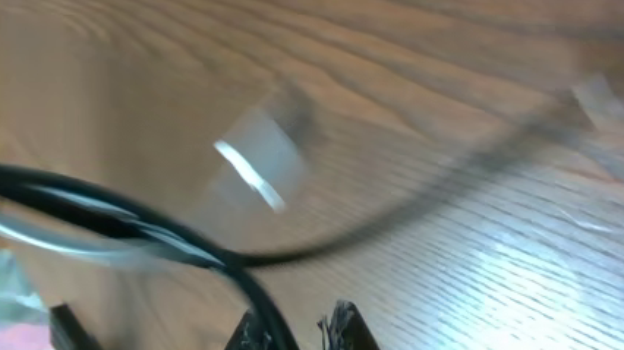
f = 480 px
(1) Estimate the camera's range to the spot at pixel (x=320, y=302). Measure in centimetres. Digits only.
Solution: 29
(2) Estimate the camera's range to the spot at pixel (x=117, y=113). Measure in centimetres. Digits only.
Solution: 46
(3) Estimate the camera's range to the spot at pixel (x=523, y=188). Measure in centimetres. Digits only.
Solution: 19
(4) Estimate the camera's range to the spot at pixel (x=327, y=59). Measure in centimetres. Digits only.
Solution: 26
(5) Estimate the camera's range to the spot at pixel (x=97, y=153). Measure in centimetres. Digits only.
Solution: 51
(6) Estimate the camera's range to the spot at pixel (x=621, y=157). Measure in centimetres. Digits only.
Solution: 17
